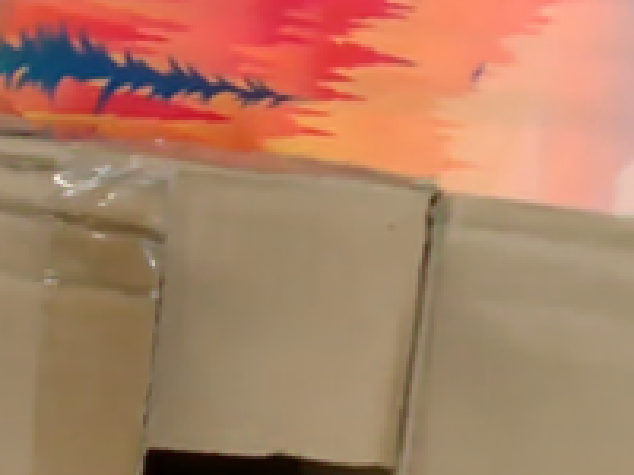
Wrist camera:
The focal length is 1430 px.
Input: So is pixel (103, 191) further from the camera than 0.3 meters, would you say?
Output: no
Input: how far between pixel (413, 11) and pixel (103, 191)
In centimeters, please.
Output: roughly 20.4 centimeters
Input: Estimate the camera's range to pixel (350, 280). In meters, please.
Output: 0.286 meters.
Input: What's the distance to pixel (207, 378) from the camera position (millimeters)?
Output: Somewhere near 281 millimeters.
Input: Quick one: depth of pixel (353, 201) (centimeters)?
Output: Close to 28.5 centimeters.
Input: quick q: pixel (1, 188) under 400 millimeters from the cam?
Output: yes
